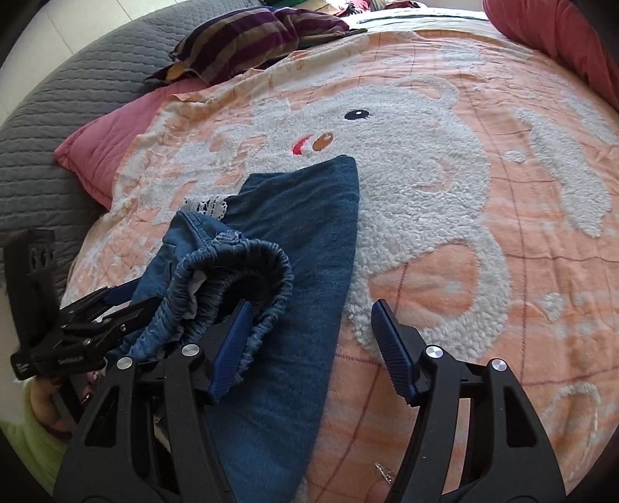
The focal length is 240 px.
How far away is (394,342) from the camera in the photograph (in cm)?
8.1

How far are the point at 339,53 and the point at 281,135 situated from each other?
30.6cm

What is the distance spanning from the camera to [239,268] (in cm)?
11.8

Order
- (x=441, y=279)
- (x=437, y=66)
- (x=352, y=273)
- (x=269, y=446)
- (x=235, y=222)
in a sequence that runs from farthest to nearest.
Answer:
1. (x=437, y=66)
2. (x=235, y=222)
3. (x=352, y=273)
4. (x=441, y=279)
5. (x=269, y=446)

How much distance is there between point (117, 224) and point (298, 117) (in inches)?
16.86

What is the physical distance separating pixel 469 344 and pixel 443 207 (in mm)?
92

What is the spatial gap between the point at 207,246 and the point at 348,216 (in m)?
0.083

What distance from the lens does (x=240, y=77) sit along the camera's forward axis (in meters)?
0.482

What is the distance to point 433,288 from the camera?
11.5 cm

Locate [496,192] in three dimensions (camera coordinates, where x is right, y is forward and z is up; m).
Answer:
(0.139, 0.132, 0.040)

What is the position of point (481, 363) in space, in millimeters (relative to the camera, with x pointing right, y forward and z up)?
(84, 84, -57)

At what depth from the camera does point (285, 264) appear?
120 millimetres

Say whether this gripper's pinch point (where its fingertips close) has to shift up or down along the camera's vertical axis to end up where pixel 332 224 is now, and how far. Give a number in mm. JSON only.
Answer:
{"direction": "up", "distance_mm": 50}

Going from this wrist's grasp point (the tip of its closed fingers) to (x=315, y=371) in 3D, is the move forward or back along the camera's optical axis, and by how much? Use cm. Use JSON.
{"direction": "back", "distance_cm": 2.5}

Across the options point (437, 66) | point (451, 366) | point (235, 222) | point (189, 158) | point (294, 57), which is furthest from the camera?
point (294, 57)

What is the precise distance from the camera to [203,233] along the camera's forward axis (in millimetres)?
167

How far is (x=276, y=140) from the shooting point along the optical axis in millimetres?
281

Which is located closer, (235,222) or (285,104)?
(235,222)

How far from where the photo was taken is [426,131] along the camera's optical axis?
19.3 cm

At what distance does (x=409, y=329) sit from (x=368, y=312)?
37 millimetres

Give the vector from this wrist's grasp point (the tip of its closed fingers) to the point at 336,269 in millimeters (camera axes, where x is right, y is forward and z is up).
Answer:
(14, 1, 24)

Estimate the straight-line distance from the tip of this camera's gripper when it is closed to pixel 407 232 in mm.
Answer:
76

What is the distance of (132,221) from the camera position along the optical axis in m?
0.343

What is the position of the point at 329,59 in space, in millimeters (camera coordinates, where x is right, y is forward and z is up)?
(42, 390, 397)

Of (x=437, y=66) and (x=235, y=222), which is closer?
(x=235, y=222)

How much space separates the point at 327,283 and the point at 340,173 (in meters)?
0.077
